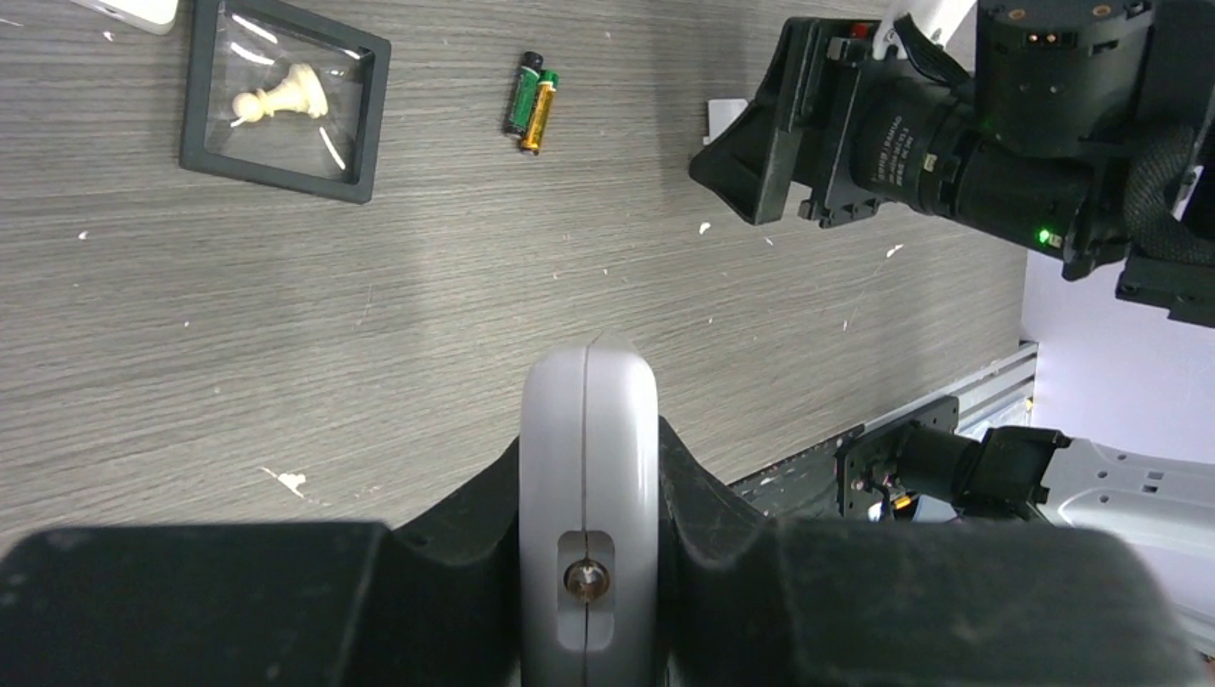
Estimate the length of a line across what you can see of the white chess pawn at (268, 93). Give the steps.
True size ~ 3.2 cm
Edge pixels: (235, 96), (323, 90)
Size in pixels = sqrt((323 - 235)**2 + (96 - 90)**2) = 88 px
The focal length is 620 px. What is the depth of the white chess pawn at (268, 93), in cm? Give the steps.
Distance = focal length * true size / size in pixels = 620 * 3.2 / 88 = 22.5 cm
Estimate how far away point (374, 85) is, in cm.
25.8
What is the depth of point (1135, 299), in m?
0.236
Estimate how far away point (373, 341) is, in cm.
29.5
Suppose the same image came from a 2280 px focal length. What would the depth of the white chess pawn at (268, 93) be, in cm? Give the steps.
Distance = focal length * true size / size in pixels = 2280 * 3.2 / 88 = 82.9 cm
